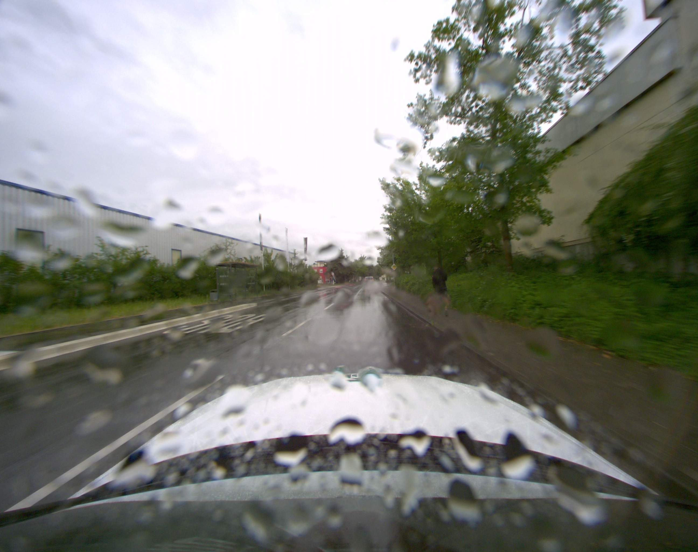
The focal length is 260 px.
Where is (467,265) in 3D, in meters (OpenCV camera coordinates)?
(9.15, -0.69, 20.95)

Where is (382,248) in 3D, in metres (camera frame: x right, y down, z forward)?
(3.67, -3.36, 33.90)

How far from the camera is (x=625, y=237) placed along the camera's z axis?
6.01m

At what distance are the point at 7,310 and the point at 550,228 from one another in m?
22.1

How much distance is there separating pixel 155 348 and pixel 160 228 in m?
9.43

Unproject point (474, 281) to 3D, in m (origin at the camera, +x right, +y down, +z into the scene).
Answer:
(5.24, 0.31, 11.36)

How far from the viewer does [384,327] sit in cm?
800

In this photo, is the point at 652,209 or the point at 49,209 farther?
the point at 49,209

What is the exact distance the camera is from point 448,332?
6.32m

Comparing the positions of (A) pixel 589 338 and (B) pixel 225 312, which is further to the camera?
(B) pixel 225 312

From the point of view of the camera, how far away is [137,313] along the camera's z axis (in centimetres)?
1120

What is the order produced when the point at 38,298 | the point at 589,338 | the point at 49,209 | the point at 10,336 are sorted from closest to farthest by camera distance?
the point at 589,338, the point at 10,336, the point at 38,298, the point at 49,209

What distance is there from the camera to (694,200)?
349 cm

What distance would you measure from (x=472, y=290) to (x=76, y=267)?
1649cm

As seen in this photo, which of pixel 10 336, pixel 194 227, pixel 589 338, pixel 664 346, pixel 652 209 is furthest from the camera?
pixel 194 227

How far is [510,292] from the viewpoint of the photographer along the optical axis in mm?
7020

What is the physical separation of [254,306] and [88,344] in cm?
876

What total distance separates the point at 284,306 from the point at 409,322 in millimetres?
22482

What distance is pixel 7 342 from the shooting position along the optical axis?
7.39 metres

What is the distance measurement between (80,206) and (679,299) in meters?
23.2

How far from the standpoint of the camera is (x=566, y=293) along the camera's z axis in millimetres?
5921

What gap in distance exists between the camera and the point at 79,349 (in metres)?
6.22

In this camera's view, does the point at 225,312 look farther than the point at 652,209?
Yes
